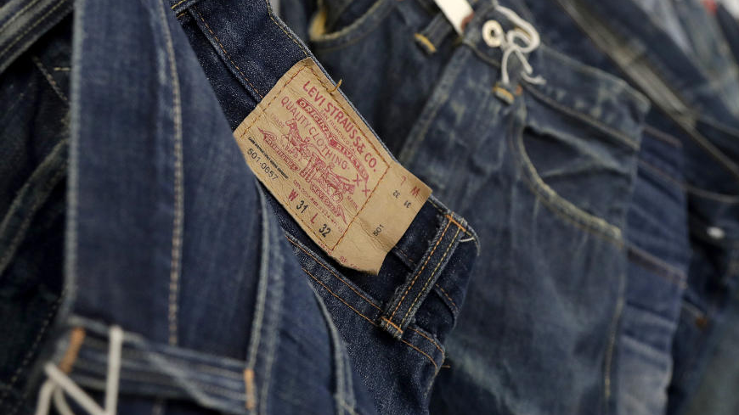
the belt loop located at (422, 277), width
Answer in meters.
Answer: around 0.01m
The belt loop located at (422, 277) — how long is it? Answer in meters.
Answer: around 0.05m
